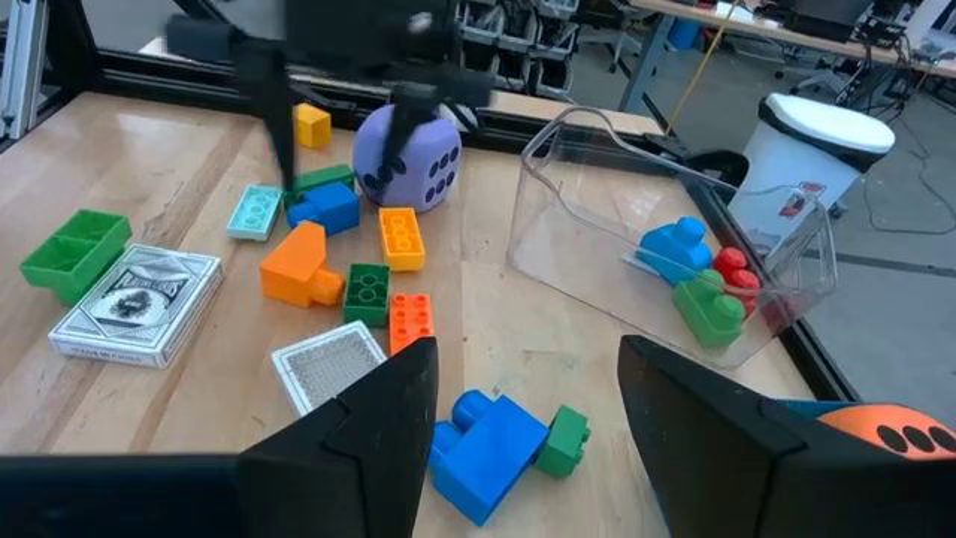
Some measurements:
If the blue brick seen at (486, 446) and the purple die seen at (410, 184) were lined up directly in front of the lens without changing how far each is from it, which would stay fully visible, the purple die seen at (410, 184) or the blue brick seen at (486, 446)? the blue brick
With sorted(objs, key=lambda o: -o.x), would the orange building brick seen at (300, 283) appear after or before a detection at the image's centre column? after
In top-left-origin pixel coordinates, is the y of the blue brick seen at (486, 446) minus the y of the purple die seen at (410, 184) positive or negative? positive
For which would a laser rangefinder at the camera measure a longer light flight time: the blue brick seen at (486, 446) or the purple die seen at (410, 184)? the purple die
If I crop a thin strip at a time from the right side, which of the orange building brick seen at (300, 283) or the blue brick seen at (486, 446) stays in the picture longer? the orange building brick
